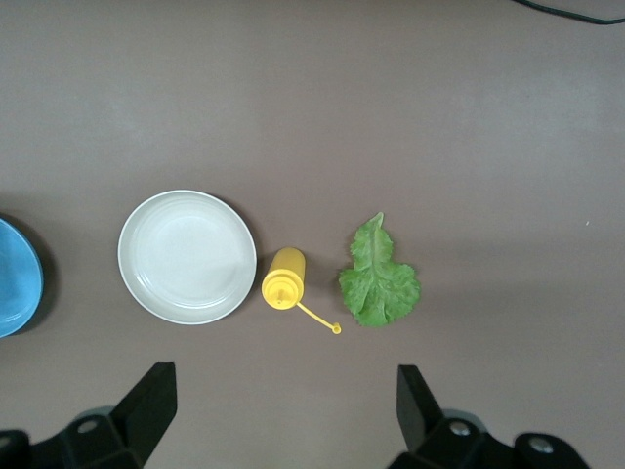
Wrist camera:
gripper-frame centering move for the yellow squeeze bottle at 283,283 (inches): 0.8 left, 0.9 down
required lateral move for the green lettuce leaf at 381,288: right
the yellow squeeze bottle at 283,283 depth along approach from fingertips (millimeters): 255
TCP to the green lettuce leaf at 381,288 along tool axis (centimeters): 39.3
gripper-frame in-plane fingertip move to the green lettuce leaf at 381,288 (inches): 4.5 right, 2.5 down
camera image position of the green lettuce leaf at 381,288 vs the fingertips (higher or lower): higher
